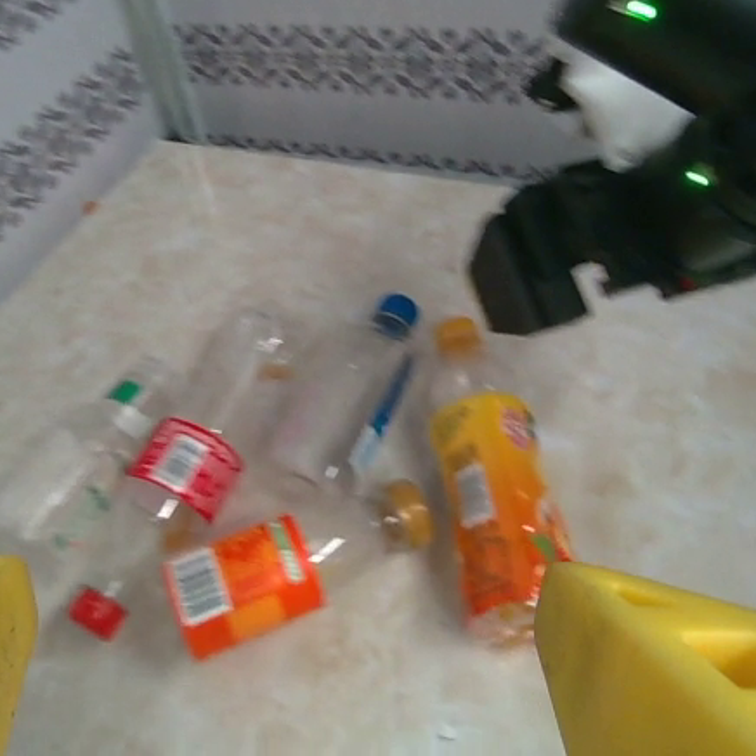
What distance lies between the blue-capped bottle at [354, 375] and the tips of the gripper?
14.7 in
What distance lies between the orange label at [240, 586] and the tips of the gripper?
10.8 in
